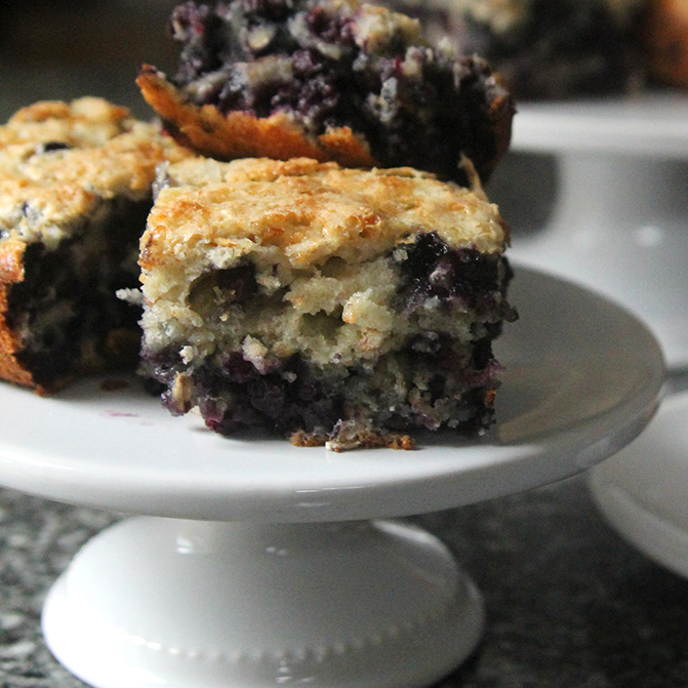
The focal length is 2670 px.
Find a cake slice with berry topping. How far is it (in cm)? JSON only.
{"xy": [325, 299], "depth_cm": 48.9}
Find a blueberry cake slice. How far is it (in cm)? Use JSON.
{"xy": [323, 80], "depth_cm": 52.9}
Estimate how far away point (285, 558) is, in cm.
52.7
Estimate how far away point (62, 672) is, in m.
0.528
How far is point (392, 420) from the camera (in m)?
0.492
